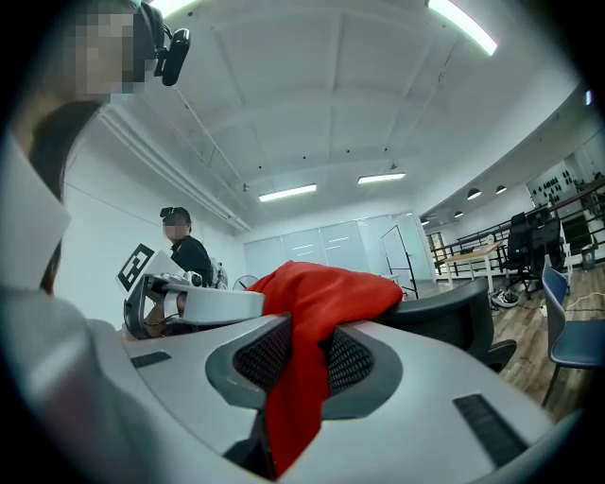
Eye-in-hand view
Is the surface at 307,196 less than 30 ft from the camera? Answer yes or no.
yes
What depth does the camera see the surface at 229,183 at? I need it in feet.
~10.8 ft
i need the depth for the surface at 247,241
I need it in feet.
~13.2 ft
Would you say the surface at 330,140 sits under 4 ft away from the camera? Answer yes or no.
no
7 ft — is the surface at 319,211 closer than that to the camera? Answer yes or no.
no
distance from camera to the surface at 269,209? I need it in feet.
~13.7 ft
